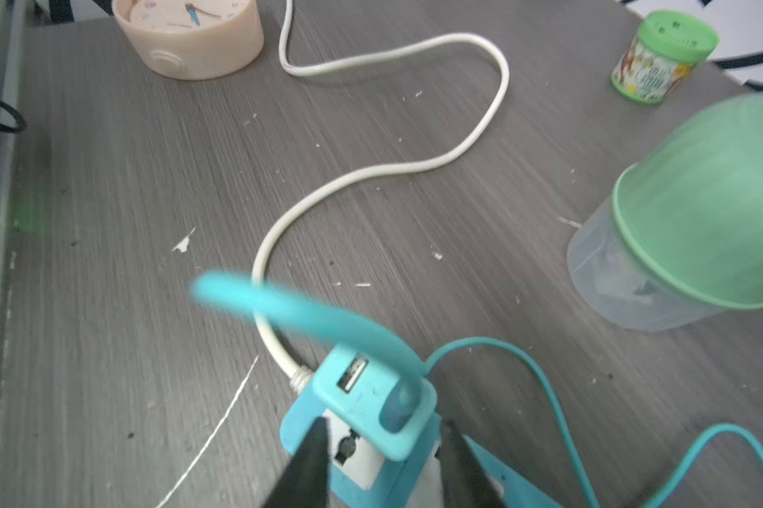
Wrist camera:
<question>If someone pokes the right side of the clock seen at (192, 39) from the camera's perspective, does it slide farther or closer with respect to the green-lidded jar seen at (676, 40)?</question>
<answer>Farther</answer>
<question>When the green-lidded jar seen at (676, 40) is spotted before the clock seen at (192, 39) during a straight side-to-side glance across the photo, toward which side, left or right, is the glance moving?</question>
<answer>Left</answer>
